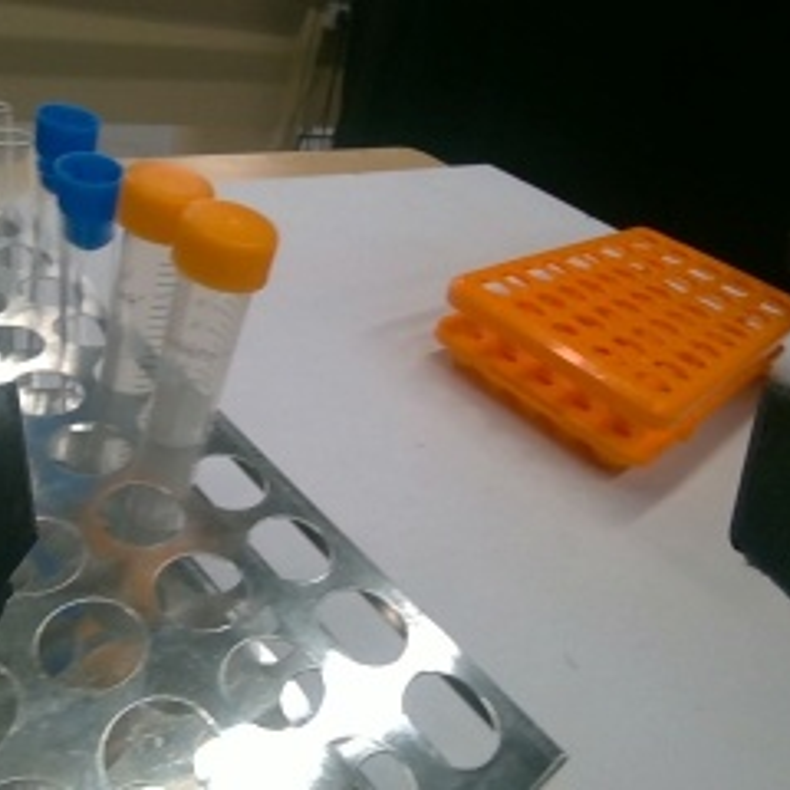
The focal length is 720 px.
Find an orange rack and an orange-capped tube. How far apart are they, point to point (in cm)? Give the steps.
Orange rack: pixel (613, 330), depth ≈ 35.2 cm
Orange-capped tube: pixel (225, 235), depth ≈ 14.2 cm
Difference across the image ≈ 16.8 cm
Depth difference = 35.2 − 14.2 = 21.0 cm
Distance = √(difference across the image² + depth difference²) = √(16.8² + 21.0²) = 26.9 cm
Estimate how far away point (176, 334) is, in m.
0.16
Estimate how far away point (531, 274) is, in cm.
39.8
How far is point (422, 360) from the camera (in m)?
0.39
